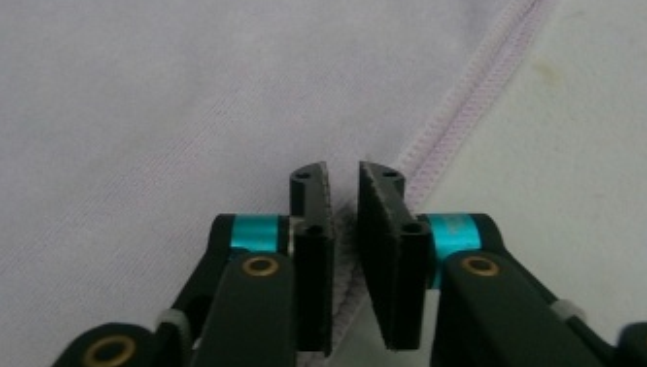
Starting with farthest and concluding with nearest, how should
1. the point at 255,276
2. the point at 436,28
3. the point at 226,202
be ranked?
the point at 436,28 > the point at 226,202 > the point at 255,276

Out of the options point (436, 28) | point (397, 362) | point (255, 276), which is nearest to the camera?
point (255, 276)

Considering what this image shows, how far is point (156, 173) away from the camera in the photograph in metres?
0.125

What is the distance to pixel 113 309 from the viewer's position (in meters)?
0.104

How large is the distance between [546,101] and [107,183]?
0.138 m

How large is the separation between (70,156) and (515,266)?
12.8 cm

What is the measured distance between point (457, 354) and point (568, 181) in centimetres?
7.8

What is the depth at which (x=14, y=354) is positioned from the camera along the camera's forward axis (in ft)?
0.325

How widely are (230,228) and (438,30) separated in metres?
0.113

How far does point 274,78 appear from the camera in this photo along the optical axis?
0.472ft

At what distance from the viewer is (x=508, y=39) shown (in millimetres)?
150

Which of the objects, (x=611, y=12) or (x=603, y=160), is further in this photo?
(x=611, y=12)

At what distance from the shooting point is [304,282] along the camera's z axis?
0.075 meters

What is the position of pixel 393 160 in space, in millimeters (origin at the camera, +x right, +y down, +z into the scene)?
(20, -7, 126)

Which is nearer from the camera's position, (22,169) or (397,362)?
(397,362)

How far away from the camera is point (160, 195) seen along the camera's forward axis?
12.1 cm

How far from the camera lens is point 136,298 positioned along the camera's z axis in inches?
4.17

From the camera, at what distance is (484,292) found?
6.2cm

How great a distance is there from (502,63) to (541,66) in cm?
1.2

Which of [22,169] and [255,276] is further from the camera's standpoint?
[22,169]

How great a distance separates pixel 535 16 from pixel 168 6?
0.139m

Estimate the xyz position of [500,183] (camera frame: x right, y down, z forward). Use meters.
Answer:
(0.049, 0.000, 0.121)

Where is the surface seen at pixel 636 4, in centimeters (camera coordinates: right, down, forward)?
(11.2, -6.4, 15.7)
